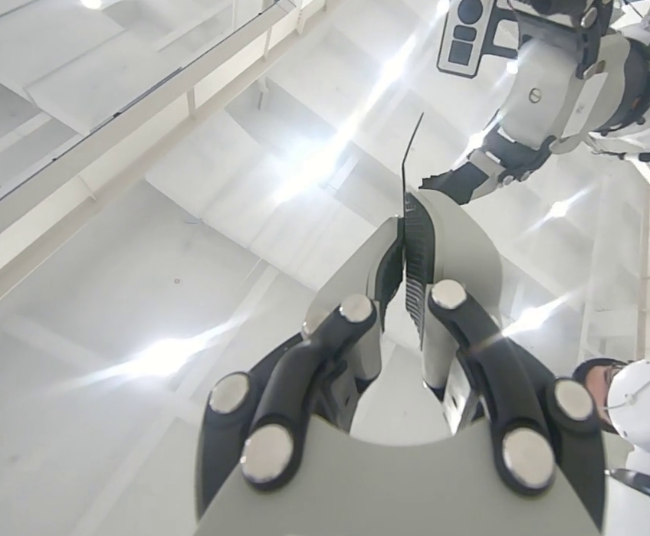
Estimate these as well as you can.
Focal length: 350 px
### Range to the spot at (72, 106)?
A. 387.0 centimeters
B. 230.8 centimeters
A

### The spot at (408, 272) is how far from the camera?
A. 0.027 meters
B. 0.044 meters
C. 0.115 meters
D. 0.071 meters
C

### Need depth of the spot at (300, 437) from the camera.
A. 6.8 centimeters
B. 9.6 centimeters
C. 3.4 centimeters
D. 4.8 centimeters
A

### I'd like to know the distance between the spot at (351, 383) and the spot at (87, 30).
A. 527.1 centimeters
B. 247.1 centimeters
A

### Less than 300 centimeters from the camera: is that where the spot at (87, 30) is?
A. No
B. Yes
A

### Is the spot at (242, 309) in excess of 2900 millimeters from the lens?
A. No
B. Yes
B

